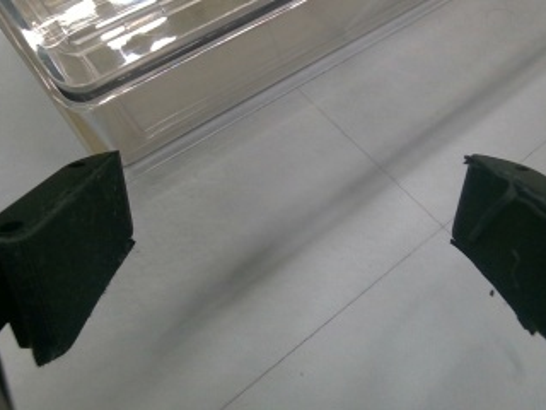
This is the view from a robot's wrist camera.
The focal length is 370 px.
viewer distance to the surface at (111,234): 8.0 centimeters
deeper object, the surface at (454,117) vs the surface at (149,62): The surface at (454,117)
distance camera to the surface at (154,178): 15.5 centimeters
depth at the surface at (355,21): 19.9 centimeters
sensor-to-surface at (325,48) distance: 19.1 centimeters
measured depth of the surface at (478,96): 17.7 centimeters
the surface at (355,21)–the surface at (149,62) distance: 15.7 centimeters
